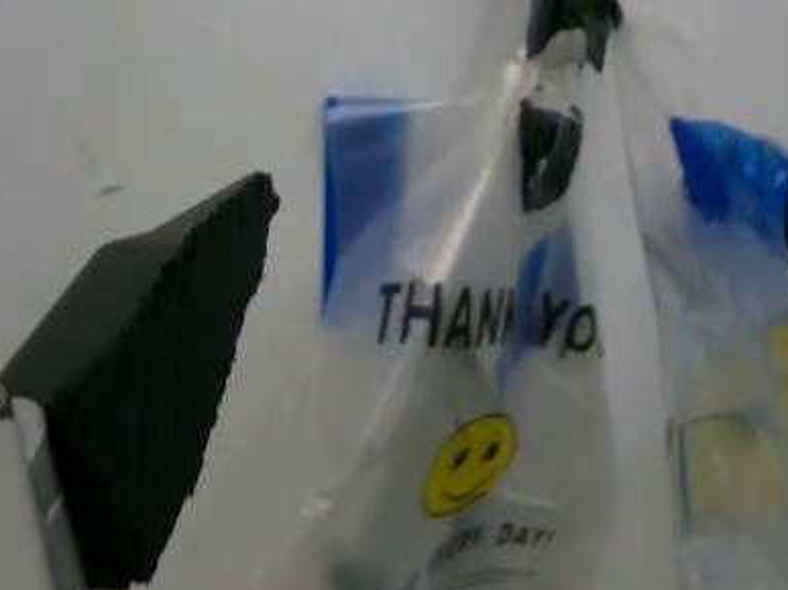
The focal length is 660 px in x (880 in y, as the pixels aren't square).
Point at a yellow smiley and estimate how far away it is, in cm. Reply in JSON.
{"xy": [471, 458], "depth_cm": 46.8}
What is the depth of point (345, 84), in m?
0.421
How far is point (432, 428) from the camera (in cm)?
43.1
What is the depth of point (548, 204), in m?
0.477
